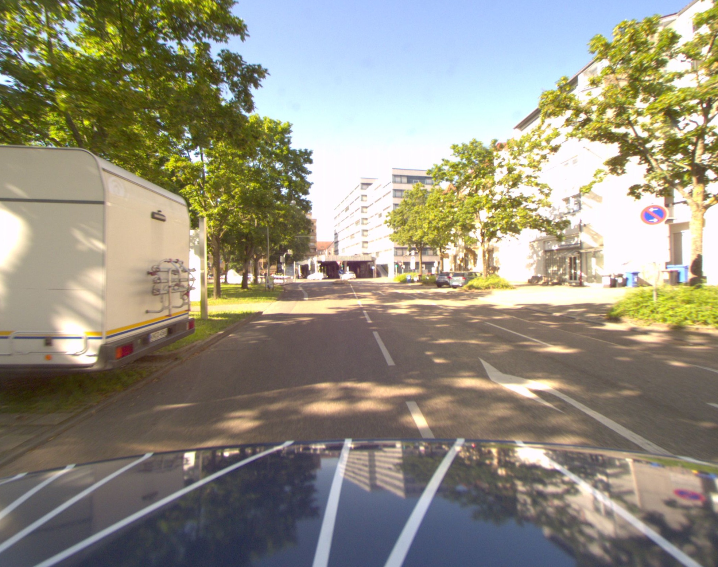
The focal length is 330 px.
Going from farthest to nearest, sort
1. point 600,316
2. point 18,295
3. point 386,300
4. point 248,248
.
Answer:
point 248,248 > point 386,300 > point 600,316 > point 18,295

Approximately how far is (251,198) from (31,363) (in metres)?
14.6

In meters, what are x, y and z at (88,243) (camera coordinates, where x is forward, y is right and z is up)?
(3.50, -2.93, 0.43)

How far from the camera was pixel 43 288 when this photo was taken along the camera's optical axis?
11.5 ft

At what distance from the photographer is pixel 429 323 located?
34.6 feet

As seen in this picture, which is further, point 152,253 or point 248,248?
point 248,248

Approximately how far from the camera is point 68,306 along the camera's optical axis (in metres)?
3.52

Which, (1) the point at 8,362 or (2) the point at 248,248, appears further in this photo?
(2) the point at 248,248

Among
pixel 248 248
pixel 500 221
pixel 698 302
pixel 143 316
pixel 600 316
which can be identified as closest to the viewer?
pixel 143 316

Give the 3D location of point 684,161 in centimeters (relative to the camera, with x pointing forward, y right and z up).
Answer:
(1088, 1046, 393)

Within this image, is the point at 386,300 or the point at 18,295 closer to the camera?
the point at 18,295

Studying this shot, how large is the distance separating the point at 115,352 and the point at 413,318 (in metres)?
8.92

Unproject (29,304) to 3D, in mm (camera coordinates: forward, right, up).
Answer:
(3490, -3573, -221)

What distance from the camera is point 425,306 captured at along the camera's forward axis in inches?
616

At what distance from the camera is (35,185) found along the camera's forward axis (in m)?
3.43

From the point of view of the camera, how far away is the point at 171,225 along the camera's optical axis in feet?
16.9

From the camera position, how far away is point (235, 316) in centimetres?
1223

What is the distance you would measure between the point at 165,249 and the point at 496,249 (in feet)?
126

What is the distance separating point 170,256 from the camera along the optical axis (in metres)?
5.11

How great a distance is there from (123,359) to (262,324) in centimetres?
692

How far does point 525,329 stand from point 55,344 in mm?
10178

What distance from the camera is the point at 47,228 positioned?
3462mm

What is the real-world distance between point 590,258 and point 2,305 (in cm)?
2930
